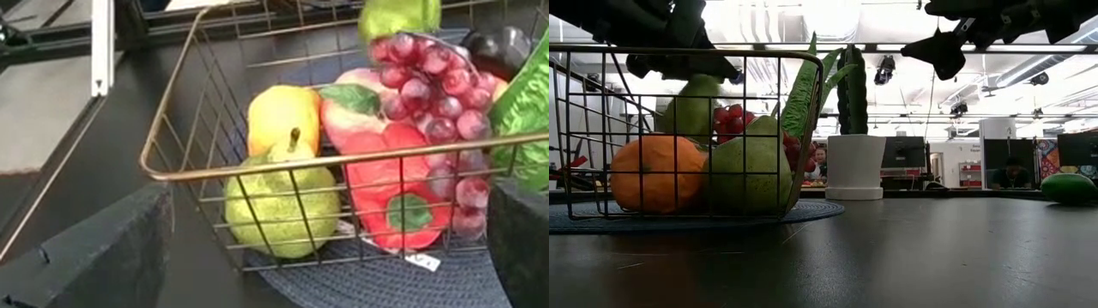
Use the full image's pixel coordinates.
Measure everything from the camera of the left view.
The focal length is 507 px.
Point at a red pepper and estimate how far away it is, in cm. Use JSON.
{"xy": [397, 203], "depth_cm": 31.5}
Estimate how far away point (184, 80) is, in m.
0.590
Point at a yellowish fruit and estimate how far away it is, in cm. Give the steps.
Position in the image: (283, 122)
Endpoints: (247, 120), (319, 120)
Apparent span = 319 - 247 = 72 px
True span ~ 5.2 cm
Depth = focal length * true span / apparent span = 507 * 5.2 / 72 = 36.6 cm
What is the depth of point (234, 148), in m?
0.468
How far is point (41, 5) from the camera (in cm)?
343.9
